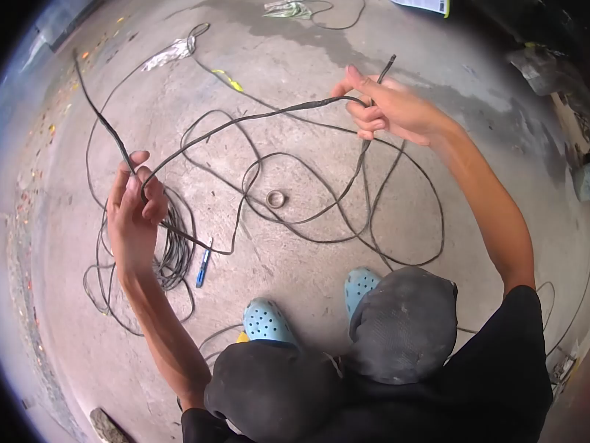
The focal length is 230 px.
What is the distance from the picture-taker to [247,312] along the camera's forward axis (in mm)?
566

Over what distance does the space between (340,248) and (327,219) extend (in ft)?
0.293

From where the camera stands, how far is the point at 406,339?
16.0 cm

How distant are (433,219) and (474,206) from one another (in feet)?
1.510

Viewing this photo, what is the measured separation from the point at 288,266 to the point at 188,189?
0.389 metres

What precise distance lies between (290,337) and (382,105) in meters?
0.580

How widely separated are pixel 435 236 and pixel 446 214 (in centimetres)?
9.2

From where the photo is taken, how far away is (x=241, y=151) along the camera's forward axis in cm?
67.3

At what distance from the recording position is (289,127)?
0.686 m

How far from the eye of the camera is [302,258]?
0.633 m

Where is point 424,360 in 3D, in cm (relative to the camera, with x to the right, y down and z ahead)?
(11.6, 12.9, 15.6)

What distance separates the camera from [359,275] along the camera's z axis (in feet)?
1.872

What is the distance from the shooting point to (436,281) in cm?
19.4

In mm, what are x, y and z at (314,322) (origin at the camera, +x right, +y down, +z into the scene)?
(52, 290, 607)

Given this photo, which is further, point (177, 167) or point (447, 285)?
point (177, 167)

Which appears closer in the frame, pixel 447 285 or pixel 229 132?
pixel 447 285

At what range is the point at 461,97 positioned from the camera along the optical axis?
0.689 metres

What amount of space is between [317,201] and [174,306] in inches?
21.58

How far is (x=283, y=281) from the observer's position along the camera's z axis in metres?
0.623

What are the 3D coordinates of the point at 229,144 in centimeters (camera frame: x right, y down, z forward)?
(-21.2, -24.2, 67.6)
